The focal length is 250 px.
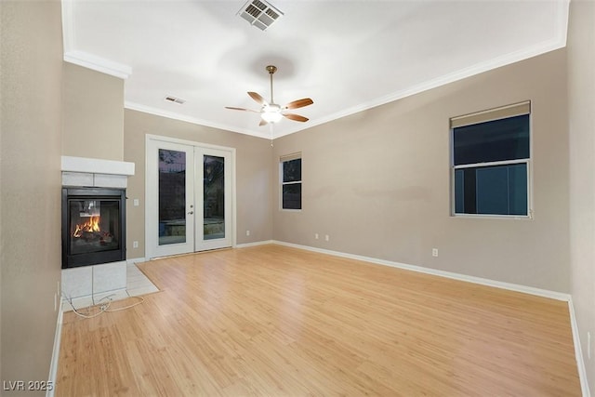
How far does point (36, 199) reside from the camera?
1266mm

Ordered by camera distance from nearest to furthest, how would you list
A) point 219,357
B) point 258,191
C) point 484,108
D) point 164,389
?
point 164,389 < point 219,357 < point 484,108 < point 258,191

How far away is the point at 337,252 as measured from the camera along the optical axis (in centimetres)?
536

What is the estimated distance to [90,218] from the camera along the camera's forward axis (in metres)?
3.07

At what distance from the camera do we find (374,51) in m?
3.16

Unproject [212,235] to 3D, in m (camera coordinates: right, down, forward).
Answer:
(-2.01, 0.88, 5.94)

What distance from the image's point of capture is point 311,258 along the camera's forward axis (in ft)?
16.8

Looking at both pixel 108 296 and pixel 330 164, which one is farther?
pixel 330 164

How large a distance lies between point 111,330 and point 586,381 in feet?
11.5

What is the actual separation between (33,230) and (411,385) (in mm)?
2287

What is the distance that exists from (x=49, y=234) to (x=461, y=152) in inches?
190

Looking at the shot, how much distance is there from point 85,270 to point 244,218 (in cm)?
367

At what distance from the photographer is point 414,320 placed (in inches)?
96.9

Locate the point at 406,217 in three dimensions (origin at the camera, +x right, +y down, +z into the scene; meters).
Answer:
(1.86, 0.32, 4.27)

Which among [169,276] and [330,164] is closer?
[169,276]

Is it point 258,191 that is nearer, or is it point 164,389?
point 164,389

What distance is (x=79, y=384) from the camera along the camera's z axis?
161 cm

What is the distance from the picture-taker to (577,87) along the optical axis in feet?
6.15

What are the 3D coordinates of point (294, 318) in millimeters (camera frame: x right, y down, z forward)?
(-32, 1197, 2502)

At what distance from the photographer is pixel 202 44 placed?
9.80 feet

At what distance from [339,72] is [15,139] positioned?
11.9 feet

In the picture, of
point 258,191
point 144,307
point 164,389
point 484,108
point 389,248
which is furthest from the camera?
point 258,191

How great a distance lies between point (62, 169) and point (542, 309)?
5410mm
